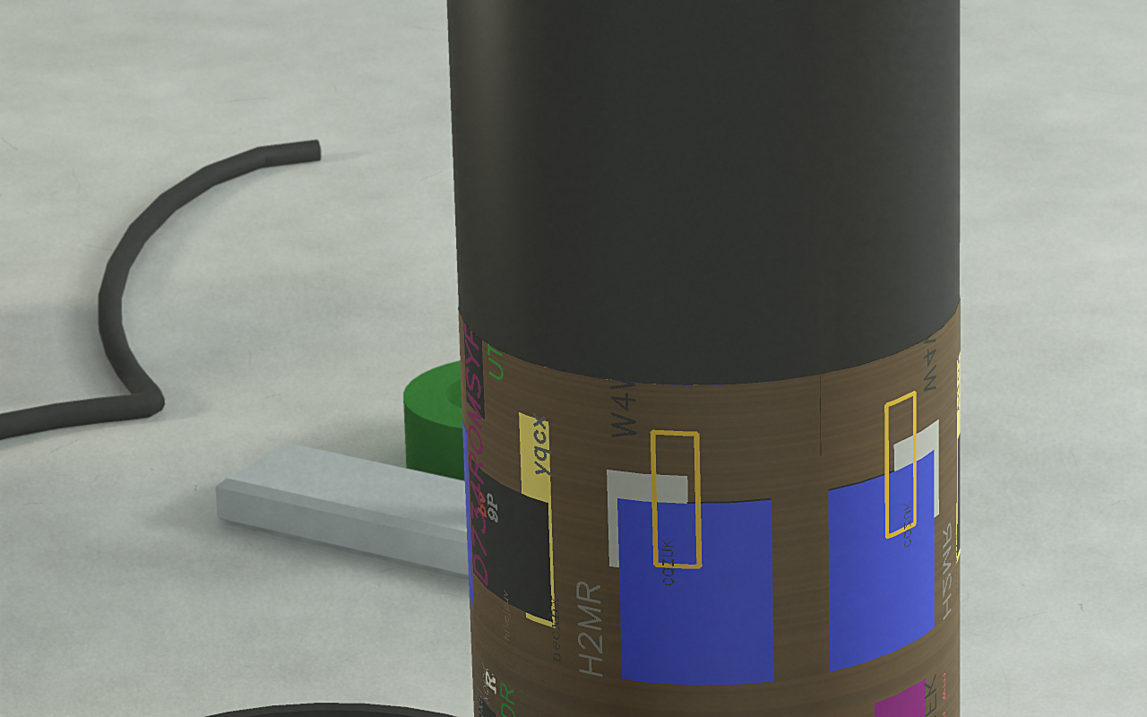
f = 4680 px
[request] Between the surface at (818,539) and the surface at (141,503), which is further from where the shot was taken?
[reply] The surface at (141,503).
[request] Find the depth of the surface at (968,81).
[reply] 146 centimeters.
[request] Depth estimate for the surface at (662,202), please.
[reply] 77 centimeters.
